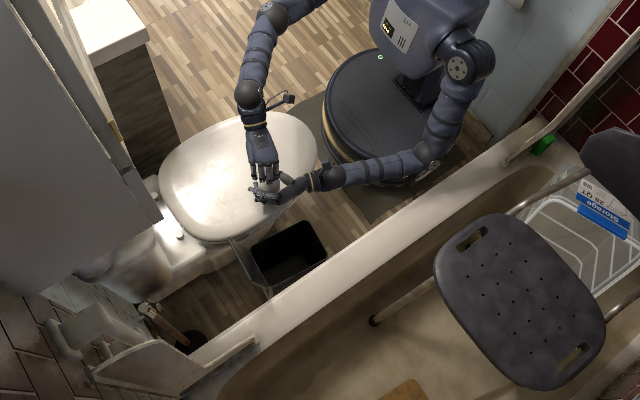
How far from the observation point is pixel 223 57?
2284 mm

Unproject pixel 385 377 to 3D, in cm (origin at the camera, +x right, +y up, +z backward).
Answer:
(22.1, -59.8, -174.5)

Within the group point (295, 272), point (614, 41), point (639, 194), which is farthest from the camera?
point (295, 272)

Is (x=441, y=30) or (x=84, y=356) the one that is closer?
(x=84, y=356)

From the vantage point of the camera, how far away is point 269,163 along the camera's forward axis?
4.332 feet

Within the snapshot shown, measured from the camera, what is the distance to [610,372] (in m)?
1.510

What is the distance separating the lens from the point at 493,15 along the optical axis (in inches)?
70.38

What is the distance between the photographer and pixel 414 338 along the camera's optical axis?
180.2 cm

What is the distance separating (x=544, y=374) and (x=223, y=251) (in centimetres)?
105.3

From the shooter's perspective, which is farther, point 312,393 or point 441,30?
point 312,393

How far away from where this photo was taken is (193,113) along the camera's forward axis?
85.21 inches

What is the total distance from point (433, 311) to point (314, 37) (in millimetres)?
1323

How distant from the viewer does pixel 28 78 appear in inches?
16.40

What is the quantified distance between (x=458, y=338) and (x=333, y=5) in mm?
1594

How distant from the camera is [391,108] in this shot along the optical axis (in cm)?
193.5

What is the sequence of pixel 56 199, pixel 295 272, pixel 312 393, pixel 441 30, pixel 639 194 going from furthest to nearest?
1. pixel 295 272
2. pixel 312 393
3. pixel 441 30
4. pixel 639 194
5. pixel 56 199

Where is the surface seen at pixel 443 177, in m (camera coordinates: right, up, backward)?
(0.509, 0.093, -2.132)

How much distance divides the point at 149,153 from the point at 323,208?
0.691m

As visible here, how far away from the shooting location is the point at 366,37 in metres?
2.384

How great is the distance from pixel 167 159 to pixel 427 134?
79.7cm

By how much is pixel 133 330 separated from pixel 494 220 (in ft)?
3.219

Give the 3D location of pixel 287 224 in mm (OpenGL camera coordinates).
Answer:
(-126, -95, -2005)

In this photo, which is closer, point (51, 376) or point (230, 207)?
point (51, 376)
